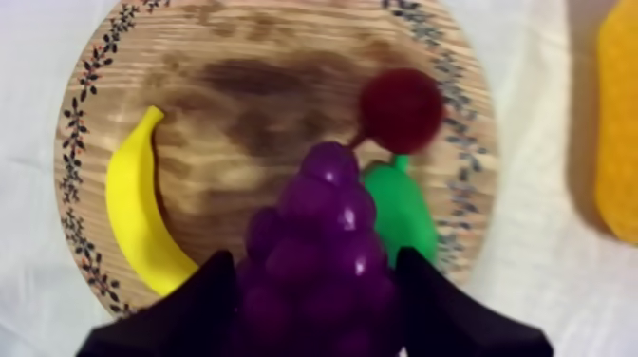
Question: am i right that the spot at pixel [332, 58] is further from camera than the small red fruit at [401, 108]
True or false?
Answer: true

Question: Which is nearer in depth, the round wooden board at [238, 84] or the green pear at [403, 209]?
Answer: the green pear

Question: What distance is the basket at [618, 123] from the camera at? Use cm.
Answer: about 18.2 centimetres

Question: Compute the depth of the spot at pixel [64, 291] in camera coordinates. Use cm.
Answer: about 22.8 centimetres

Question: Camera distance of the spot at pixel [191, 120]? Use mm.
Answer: about 219 millimetres

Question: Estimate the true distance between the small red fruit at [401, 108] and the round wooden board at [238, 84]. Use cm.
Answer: about 10.2 centimetres

